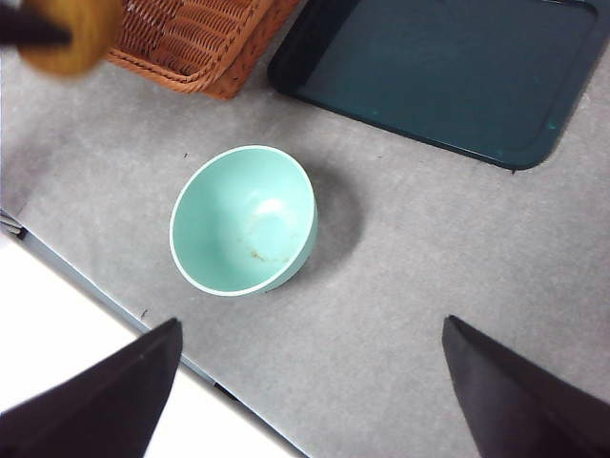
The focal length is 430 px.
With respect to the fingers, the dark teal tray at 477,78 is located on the right.
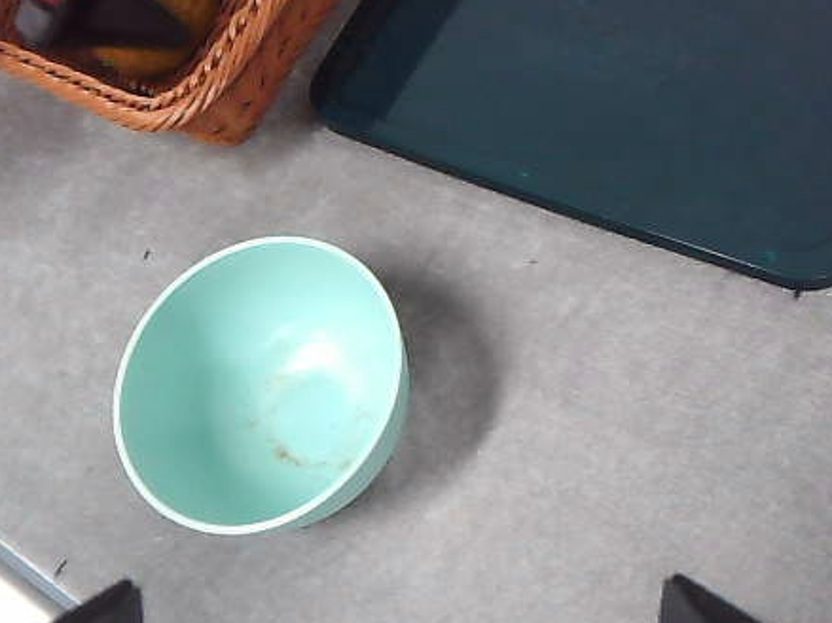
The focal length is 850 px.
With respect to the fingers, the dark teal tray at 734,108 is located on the right.
